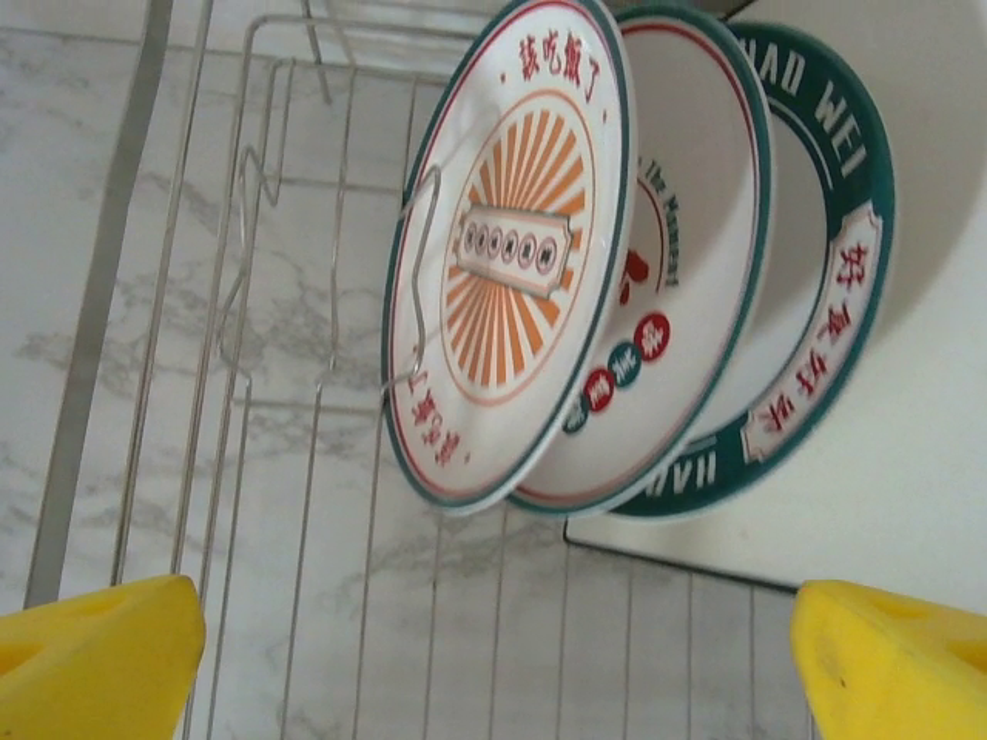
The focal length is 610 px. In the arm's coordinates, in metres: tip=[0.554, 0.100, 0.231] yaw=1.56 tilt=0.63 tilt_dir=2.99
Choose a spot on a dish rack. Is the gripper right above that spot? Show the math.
Dish rack: pixel (326, 370)
Spot straight below the gripper: (454, 529)
Gap right in the image ≈ -0.065 m
Gap up in the image ≈ 0.077 m
Image right, in the arm's axes = (cos(yaw), sin(yaw)) = (cos(1.56), sin(1.56)) = (0.011, 1.000)
Image up, in the arm's axes = (-sin(yaw), cos(yaw)) = (-1.000, 0.011)
Move = gap right × image right + gap up × image up = -0.065 × (0.011, 1.000) + 0.077 × (-1.000, 0.011) = (-0.078, -0.064) m
Target = tip + move = (0.554, 0.100) + (-0.078, -0.064) = (0.476, 0.036) m
Length of the move = √((-0.078)² + (-0.064)²) = 0.101 m
Lined up (within 0.02 m)? 0.101 ≥ 0.02, so no
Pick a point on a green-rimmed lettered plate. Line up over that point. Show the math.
Green-rimmed lettered plate: pixel (825, 279)
Spot straight below the gripper: (454, 529)
Gap right in the image ≈ 0.102 m
Gap up in the image ≈ 0.078 m
Image right, in the arm's axes = (cos(yaw), sin(yaw)) = (cos(1.56), sin(1.56)) = (0.011, 1.000)
Image up, in the arm's axes = (-sin(yaw), cos(yaw)) = (-1.000, 0.011)
Move = gap right × image right + gap up × image up = 0.102 × (0.011, 1.000) + 0.078 × (-1.000, 0.011) = (-0.077, 0.103) m
Target = tip + move = (0.554, 0.100) + (-0.077, 0.103) = (0.477, 0.203) m
Length of the move = √((-0.077)² + 0.103²) = 0.129 m
Already lined up (within 0.02 m)? 0.129 ≥ 0.02, so no
